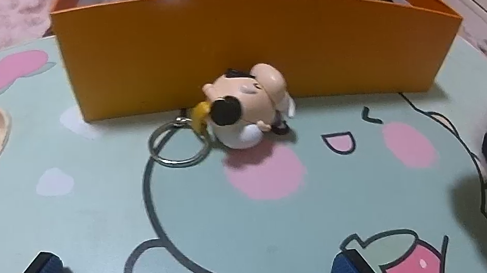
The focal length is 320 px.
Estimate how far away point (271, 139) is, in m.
0.152
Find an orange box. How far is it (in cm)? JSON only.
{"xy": [134, 55], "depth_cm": 13.3}
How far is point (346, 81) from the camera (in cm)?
16.5
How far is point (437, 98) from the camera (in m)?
0.179
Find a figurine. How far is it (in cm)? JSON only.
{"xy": [245, 107], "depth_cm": 12.6}
